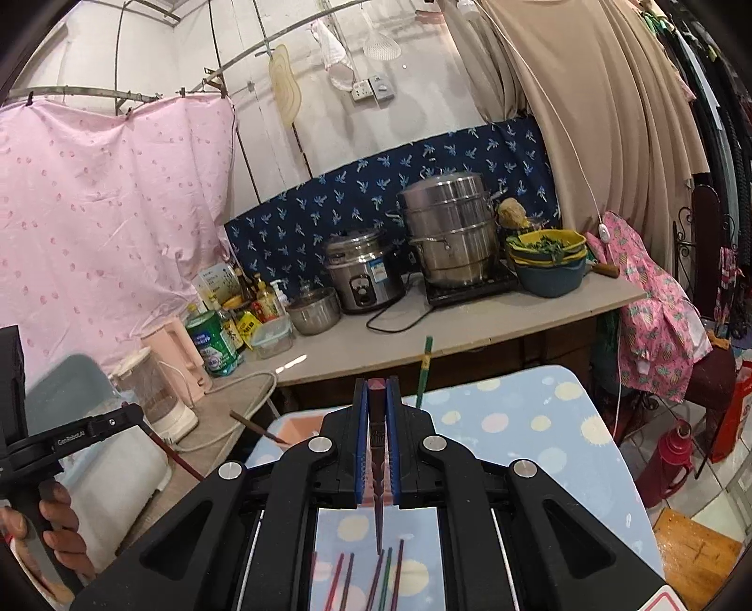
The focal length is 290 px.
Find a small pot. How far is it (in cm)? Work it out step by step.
Position in the image: (314, 312)
Opposite edges: (290, 317), (339, 304)
Size in pixels = sqrt((339 - 290)**2 + (317 - 304)**2) = 51 px
Physical size ~ 17.8 cm
Distance = focal length * physical size / size in pixels = 290 * 17.8 / 51 = 101.2 cm
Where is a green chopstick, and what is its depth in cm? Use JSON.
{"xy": [421, 380], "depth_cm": 34.1}
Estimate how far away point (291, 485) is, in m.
0.060
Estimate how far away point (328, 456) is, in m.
0.073
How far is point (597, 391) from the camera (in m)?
0.939
